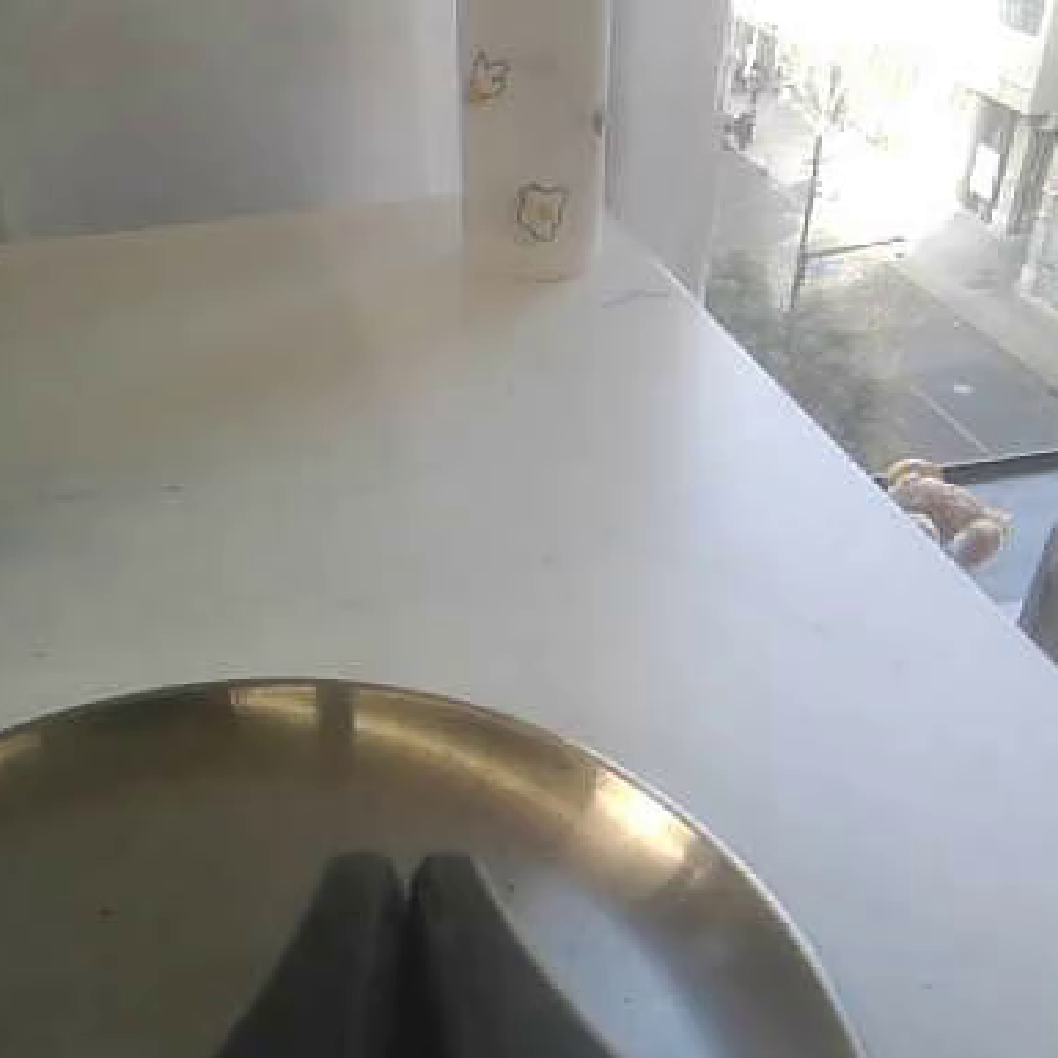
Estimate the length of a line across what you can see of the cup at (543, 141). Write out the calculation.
True size ≈ 6.4 cm
Edge pixels: (463, 141), (603, 141)
Size in pixels = 603 - 463 = 140 px
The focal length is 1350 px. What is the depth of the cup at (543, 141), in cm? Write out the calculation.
Depth = focal length * true size / size in pixels = 1350 * 6.4 / 140 = 61.7 cm
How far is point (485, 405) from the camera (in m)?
0.555
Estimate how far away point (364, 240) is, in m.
0.715
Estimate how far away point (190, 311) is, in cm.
63.9
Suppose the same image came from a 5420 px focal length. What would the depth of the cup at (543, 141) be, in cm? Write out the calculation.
Depth = focal length * true size / size in pixels = 5420 * 6.4 / 140 = 247.8 cm
